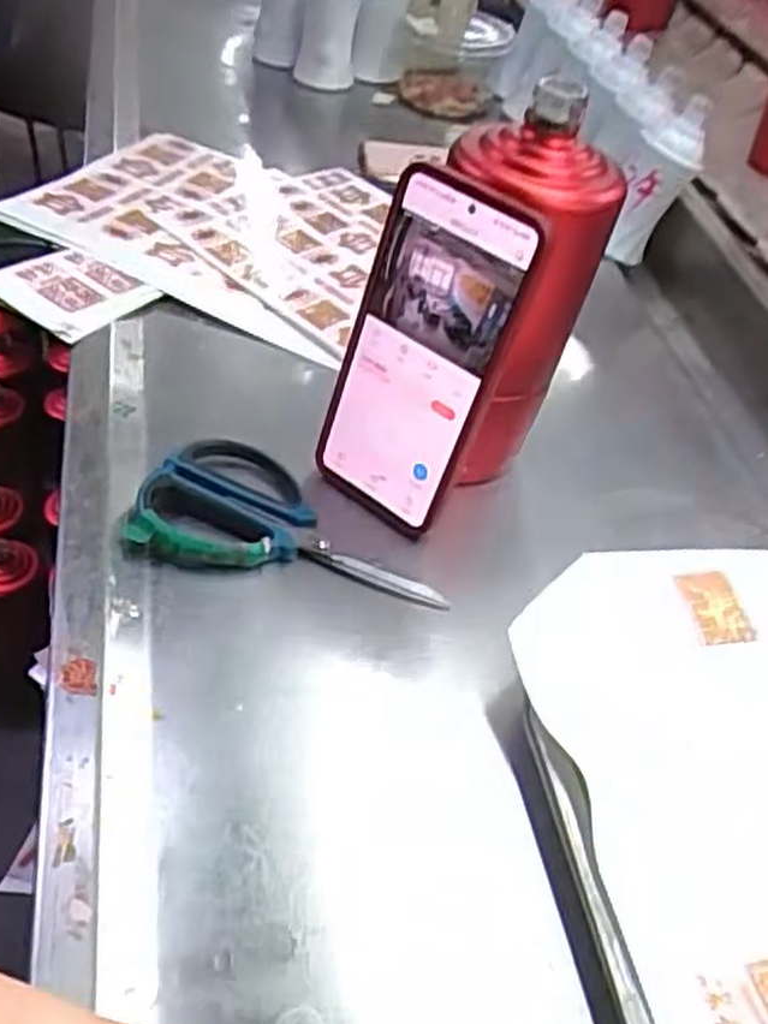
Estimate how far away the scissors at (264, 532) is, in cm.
47.6
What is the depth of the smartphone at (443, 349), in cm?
45.8
